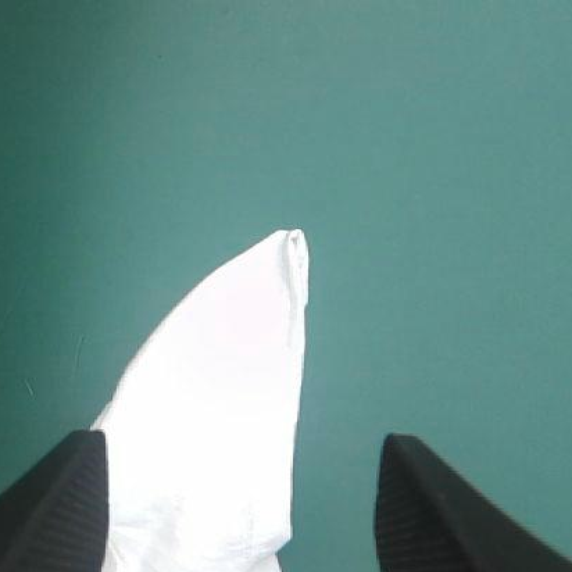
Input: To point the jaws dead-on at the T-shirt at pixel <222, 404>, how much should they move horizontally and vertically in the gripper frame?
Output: 0.9 centimeters to the left, then 10.1 centimeters down
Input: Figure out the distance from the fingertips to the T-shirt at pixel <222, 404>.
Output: 23.1 centimeters
